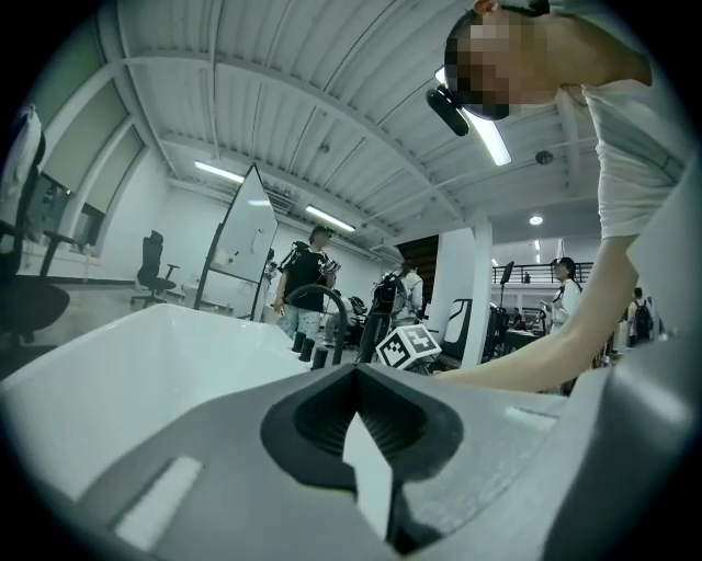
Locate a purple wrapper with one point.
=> The camera can't see the purple wrapper from here.
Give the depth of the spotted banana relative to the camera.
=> This image doesn't seem to have a spotted banana in it.
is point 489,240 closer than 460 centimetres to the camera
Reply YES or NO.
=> YES.
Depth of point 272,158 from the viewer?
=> 224 centimetres.
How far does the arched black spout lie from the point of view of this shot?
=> 51 centimetres.
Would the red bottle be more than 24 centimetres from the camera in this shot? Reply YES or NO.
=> There isn't a red bottle in this view.
